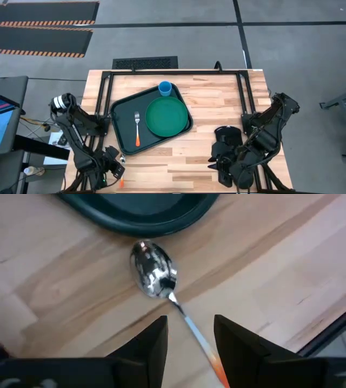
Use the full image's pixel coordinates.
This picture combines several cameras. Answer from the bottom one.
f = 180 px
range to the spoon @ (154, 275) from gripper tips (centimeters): 5.9
